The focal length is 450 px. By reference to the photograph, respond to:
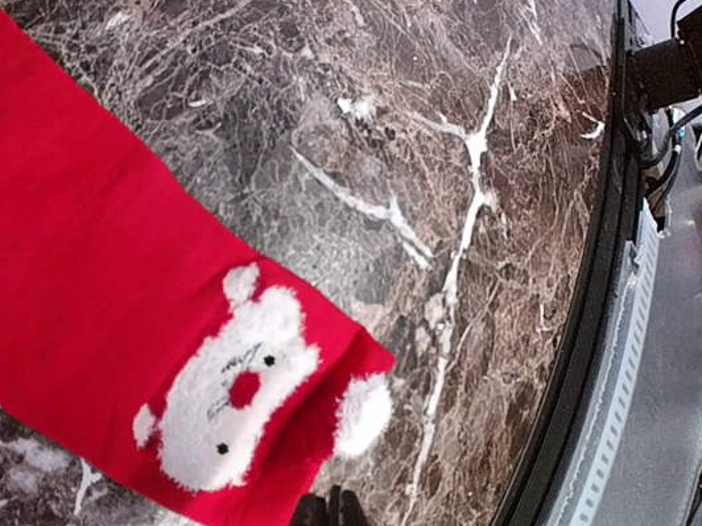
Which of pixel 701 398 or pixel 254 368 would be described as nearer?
pixel 254 368

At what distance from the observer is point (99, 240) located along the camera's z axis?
10.6 centimetres

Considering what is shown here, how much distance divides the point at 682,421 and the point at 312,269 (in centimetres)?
49.5

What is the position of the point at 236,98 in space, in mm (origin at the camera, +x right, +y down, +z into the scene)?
(-37, -55, 140)

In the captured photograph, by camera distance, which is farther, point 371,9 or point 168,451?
point 371,9

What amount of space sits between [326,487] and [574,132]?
26.7 cm

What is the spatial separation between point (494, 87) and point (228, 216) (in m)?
0.167

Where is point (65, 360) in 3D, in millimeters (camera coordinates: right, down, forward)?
(-72, 25, 97)

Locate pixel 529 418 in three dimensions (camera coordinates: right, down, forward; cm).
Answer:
(9.5, 8.1, 21.6)

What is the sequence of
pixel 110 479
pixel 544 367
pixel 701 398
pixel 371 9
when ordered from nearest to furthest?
pixel 110 479, pixel 371 9, pixel 544 367, pixel 701 398

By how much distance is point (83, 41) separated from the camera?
0.111 meters

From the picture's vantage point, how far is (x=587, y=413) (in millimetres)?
252

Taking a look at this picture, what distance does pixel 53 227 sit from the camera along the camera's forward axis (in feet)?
0.325

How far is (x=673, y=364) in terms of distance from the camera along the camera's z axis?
0.372 metres

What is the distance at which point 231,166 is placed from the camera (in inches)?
5.40

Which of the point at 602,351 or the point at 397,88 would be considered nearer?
the point at 397,88

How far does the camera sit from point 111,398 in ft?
0.337

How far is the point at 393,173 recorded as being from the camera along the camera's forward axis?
175mm

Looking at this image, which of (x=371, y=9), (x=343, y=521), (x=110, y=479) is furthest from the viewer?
(x=371, y=9)

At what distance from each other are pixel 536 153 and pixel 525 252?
0.062 m

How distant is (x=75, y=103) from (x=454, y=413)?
0.181 m

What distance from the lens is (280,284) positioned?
0.132 m

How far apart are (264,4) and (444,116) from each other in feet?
0.306
